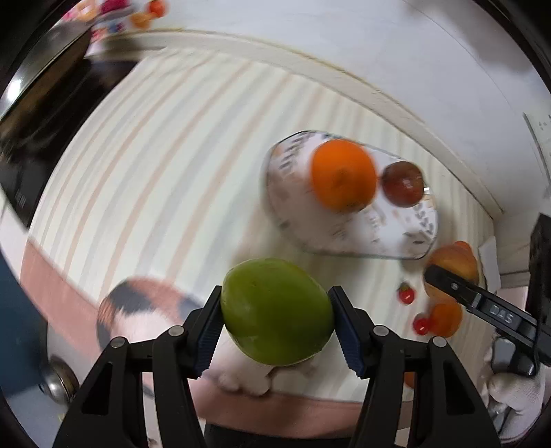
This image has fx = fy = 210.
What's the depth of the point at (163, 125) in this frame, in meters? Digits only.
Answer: 0.260
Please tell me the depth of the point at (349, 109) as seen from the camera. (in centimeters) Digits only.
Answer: 33.8
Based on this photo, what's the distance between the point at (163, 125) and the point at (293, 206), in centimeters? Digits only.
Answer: 23.6
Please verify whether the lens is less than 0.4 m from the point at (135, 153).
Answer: yes
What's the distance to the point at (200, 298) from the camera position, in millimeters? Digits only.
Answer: 226
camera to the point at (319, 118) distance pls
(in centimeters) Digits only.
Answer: 31.6
